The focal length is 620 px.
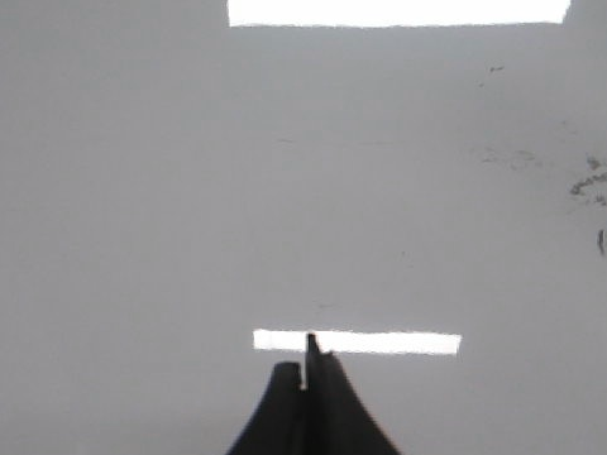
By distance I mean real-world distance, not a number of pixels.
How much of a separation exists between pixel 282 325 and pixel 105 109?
16.5cm

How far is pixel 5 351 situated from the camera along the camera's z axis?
32.9 cm

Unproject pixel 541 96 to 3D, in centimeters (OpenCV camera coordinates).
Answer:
(14.1, -7.7, 36.8)

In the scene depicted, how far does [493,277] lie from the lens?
339 millimetres

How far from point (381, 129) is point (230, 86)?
0.093 metres

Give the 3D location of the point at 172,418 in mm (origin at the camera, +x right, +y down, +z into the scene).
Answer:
(-67, 99, 319)

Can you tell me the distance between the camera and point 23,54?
37.8cm

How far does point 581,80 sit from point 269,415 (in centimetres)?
34.7

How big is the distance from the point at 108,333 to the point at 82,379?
0.027m

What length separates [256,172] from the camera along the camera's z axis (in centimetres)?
35.7

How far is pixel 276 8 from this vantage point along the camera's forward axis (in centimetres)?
38.4

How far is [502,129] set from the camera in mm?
363

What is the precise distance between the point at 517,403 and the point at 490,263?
0.075m

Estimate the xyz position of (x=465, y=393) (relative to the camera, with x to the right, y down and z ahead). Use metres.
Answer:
(0.084, 0.086, 0.320)

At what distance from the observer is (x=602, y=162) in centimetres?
35.7

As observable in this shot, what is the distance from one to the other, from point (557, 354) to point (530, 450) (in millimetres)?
51

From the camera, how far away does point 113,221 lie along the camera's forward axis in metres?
0.350

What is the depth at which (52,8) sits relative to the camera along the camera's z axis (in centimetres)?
38.6
